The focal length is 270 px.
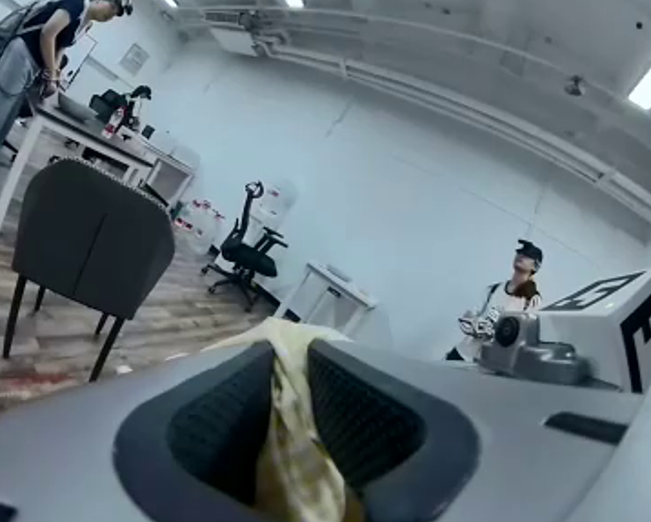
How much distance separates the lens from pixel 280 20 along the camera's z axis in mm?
2875

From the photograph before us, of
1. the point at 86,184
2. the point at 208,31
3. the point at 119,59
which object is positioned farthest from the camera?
the point at 208,31

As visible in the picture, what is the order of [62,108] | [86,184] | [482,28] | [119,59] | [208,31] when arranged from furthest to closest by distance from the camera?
1. [208,31]
2. [119,59]
3. [482,28]
4. [62,108]
5. [86,184]

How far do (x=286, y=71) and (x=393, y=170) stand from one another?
222.1 cm

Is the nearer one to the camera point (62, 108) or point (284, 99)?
point (62, 108)

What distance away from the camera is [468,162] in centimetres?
262.5

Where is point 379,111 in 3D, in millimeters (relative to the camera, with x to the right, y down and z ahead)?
(675, -1727, 2926)

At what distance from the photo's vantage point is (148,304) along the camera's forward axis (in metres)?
1.483

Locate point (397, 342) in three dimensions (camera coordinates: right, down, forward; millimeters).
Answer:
(686, 787, 2639)

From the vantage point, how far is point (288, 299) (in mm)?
2053

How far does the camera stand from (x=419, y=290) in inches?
103.94

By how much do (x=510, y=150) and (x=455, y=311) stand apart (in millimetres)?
1763

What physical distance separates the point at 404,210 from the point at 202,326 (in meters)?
2.134

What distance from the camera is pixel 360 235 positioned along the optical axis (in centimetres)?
283.3

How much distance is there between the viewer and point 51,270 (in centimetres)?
51.6

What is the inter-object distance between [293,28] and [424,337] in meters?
3.990

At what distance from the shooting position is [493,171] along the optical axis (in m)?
2.553

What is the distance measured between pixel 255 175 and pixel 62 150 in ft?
8.302

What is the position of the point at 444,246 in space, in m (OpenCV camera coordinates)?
(1.157, -0.117, 2.620)

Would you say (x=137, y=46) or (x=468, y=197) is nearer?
(x=468, y=197)

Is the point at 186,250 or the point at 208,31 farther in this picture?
the point at 208,31

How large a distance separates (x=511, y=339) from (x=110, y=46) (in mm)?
6024

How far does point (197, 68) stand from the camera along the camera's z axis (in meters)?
3.858
